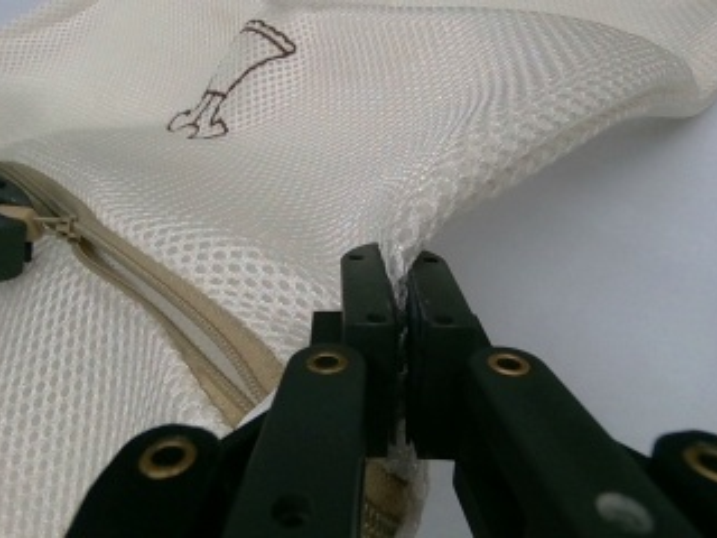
> How far would I have to move to get from the surface at <330, 245> to the surface at <218, 187> in a straight line? Report lengths in centimeters.
5.6 cm
> Work out whether the surface at <467, 43> or the surface at <494, 158> is the more distant one.
The surface at <467, 43>
> Answer this for the image: the surface at <267, 303> closer to the camera than the surface at <482, 433>? True or false?
False
